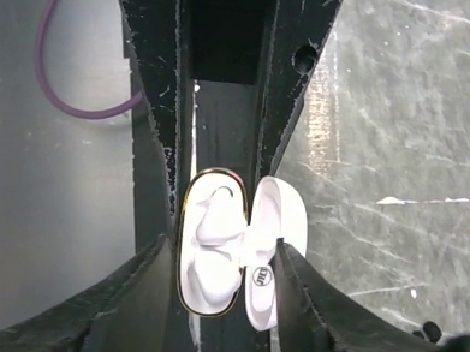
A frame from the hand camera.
the case at (x=192, y=299) left/right of gripper - left
the earbuds at (x=214, y=237) lateral position vs fingertips - left 0.002 meters
the case at (x=192, y=299) depth from viewpoint - 0.171 meters
axial distance tip to the earbuds at (x=214, y=237) - 0.008 meters
